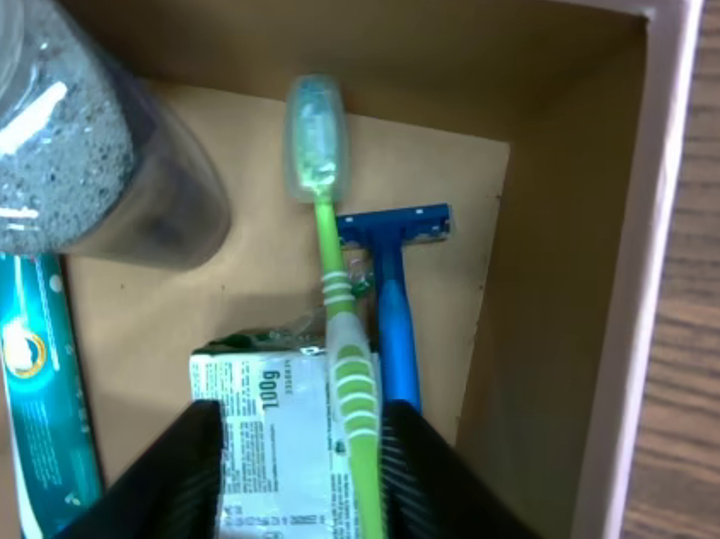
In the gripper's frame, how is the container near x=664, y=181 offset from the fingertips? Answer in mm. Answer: right by 59 millimetres, up by 42 millimetres, forward by 11 millimetres
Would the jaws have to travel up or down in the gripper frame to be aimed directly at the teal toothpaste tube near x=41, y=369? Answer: down
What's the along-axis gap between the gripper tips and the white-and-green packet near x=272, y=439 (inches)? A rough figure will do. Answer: roughly 2 inches
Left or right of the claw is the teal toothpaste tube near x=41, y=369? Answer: left
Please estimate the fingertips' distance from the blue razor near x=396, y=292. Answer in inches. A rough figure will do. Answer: roughly 3 inches
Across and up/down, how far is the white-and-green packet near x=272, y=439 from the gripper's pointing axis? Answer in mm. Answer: left by 6 millimetres, down by 49 millimetres
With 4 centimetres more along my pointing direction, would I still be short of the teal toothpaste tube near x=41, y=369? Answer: yes
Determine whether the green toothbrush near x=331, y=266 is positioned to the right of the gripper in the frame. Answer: yes
